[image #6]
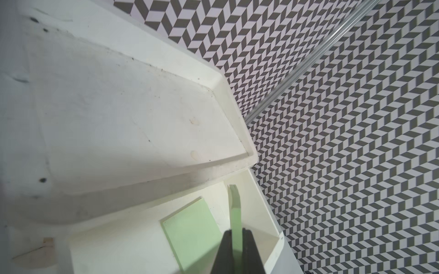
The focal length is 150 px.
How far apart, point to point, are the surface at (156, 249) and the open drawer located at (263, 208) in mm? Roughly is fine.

180 mm.

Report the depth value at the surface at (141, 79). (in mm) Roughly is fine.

187 mm.

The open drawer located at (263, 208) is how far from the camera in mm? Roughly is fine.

282 mm.

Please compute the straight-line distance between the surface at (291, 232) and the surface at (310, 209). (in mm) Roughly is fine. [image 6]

146 mm.

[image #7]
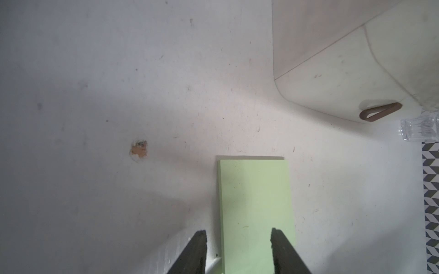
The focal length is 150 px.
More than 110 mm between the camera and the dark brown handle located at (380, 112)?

Yes.

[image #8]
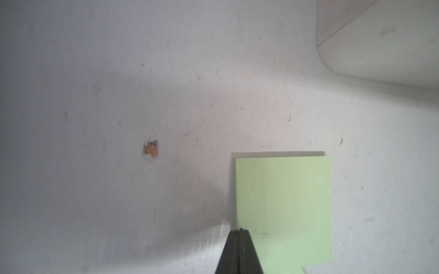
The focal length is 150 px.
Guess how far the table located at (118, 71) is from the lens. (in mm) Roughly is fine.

88 mm.

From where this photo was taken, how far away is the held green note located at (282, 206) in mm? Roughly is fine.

115 mm.

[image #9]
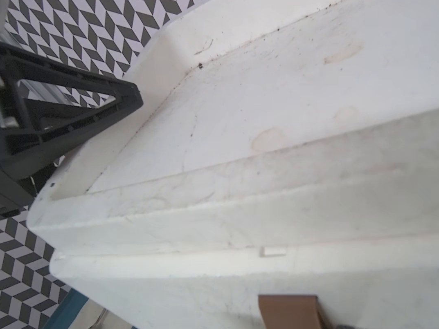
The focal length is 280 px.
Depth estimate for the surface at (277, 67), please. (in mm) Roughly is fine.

155 mm.

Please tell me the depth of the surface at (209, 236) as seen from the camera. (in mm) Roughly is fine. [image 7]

116 mm.

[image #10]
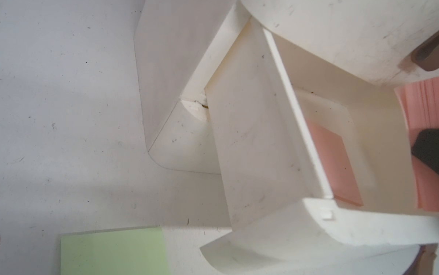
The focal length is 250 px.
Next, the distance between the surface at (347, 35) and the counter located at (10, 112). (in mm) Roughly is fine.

251 mm.

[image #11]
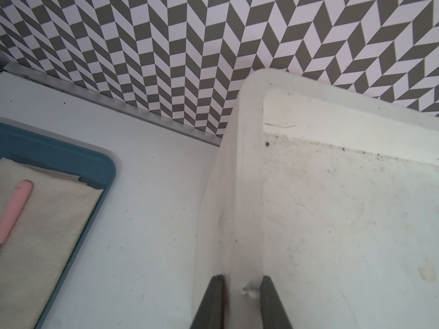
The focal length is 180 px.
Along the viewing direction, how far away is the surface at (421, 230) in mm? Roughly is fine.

139 mm.

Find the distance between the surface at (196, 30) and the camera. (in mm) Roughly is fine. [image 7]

121 mm.

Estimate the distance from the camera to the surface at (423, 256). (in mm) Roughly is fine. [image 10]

176 mm.

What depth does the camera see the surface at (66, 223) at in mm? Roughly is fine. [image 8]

88 mm.

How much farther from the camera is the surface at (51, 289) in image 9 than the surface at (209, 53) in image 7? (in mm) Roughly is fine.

466 mm.

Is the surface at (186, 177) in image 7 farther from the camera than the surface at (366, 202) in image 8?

No.

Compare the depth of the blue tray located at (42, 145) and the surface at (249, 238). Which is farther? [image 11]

The blue tray located at (42, 145).

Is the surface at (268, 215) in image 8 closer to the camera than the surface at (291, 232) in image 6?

Yes.

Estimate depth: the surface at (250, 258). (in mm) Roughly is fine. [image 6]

67 mm.

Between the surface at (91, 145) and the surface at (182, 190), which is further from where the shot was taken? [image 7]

The surface at (182, 190).

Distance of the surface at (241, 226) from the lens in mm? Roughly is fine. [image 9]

79 mm.

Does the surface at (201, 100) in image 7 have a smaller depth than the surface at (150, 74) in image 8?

No.

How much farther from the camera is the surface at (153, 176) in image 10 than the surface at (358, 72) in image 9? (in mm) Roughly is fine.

118 mm.

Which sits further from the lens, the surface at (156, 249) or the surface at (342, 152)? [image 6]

The surface at (342, 152).

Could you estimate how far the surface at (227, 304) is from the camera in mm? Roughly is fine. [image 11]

76 mm.

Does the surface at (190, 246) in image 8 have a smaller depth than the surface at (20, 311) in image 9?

Yes.

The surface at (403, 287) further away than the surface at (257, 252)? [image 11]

Yes.

